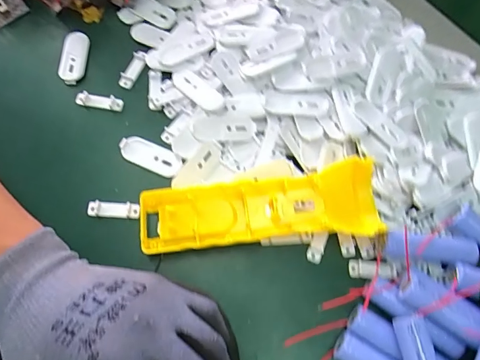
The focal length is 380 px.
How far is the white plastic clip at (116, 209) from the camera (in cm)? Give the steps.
Edges: (87, 208), (139, 210)
Physical span ≈ 3.8 cm
Apparent span = √((139 − 87)² + (210 − 208)²) = 52 px
Depth = focal length × physical span / apparent span = 380 × 3.8 / 52 = 27.8 cm
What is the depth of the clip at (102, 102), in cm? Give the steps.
Edges: (75, 97), (123, 105)
Physical span ≈ 3.9 cm
Apparent span = √((123 − 75)² + (105 − 97)²) = 49 px
Depth = focal length × physical span / apparent span = 380 × 3.9 / 49 = 30.2 cm
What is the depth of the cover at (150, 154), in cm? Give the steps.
Edges: (119, 142), (179, 169)
Physical span ≈ 5.0 cm
Apparent span = √((179 − 119)² + (169 − 142)²) = 66 px
Depth = focal length × physical span / apparent span = 380 × 5.0 / 66 = 28.8 cm
